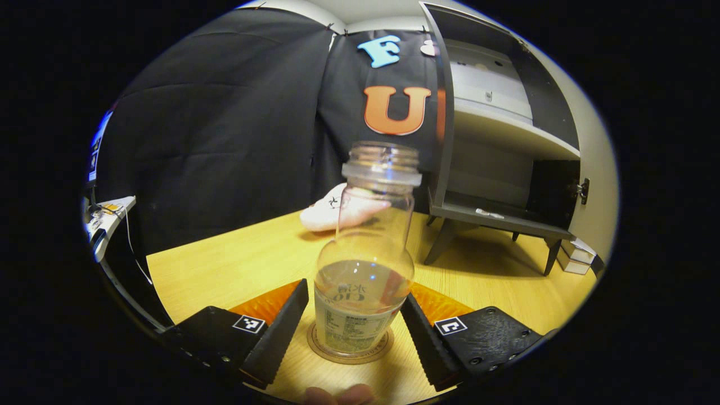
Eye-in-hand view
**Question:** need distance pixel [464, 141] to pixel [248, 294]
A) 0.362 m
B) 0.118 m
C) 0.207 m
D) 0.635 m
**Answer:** D

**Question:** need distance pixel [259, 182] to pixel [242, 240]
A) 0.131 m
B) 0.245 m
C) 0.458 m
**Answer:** C

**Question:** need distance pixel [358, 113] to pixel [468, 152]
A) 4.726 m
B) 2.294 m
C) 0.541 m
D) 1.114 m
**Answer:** C

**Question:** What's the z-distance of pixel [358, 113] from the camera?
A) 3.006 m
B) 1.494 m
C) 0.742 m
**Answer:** C

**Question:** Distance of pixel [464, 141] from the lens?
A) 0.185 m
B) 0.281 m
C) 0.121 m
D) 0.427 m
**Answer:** D

